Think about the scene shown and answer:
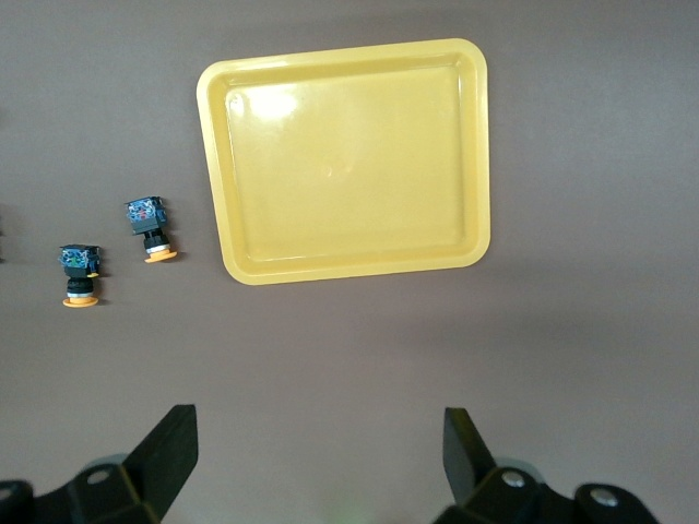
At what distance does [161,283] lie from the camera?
565mm

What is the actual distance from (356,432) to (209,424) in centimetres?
21.5

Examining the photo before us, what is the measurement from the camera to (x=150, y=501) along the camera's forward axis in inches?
4.56

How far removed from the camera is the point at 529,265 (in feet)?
1.82

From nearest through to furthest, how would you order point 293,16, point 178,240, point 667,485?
point 293,16 → point 178,240 → point 667,485

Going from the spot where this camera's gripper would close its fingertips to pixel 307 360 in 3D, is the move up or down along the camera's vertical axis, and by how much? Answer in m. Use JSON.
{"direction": "down", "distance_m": 0.075}

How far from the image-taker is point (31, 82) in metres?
0.51

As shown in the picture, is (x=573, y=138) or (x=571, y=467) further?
(x=571, y=467)

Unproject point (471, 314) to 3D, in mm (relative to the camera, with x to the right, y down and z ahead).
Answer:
(160, 69, 570)

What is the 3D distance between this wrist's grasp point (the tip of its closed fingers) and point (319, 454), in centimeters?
51.1

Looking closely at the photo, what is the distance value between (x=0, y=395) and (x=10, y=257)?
0.692ft

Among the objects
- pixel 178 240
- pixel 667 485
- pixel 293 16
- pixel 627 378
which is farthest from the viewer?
pixel 667 485

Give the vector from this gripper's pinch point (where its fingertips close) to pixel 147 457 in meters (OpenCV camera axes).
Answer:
(-0.045, -0.006, -0.049)

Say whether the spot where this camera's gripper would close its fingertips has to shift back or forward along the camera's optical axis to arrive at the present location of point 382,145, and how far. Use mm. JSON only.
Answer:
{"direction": "forward", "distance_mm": 357}

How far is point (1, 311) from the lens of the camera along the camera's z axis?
1.885ft

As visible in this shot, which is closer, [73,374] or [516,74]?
[516,74]

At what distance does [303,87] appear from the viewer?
505 mm

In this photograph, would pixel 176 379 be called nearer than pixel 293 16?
No

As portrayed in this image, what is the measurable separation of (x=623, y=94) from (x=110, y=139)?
62.9 cm

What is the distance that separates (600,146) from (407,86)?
25.0 cm

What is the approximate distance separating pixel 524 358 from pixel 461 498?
1.669ft

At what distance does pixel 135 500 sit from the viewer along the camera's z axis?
0.10m

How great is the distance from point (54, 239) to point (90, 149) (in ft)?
0.43

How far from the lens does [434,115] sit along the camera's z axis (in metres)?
0.51

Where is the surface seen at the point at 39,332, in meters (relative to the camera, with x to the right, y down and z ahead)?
(-0.434, 0.095, 0.581)

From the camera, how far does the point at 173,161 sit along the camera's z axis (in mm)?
528

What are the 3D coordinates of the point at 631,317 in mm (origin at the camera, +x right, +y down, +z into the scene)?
(379, 72, 568)
